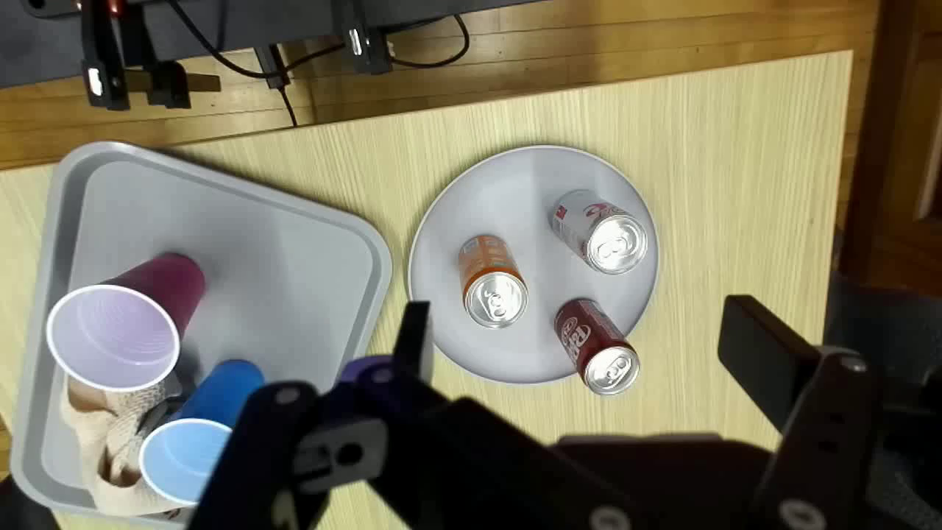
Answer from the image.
> With x increasing toward the image's left edge, which of the orange can at pixel (486, 260) or the magenta cup at pixel (169, 290) has the smaller x?
The orange can.
> To push the beige cloth at pixel (110, 450) aside, should the gripper travel along the right or left part of the frame?
Left.
> To get the beige cloth at pixel (110, 450) out of the picture by the shortest sideways route, do I slide it right or left?
Left.
